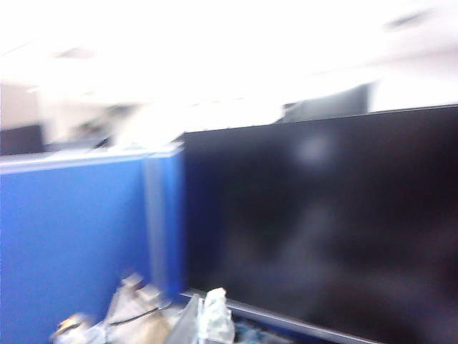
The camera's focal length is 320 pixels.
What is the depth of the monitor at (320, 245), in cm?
52.4
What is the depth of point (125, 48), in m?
3.280
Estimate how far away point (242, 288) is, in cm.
62.3
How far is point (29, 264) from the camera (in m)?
0.676
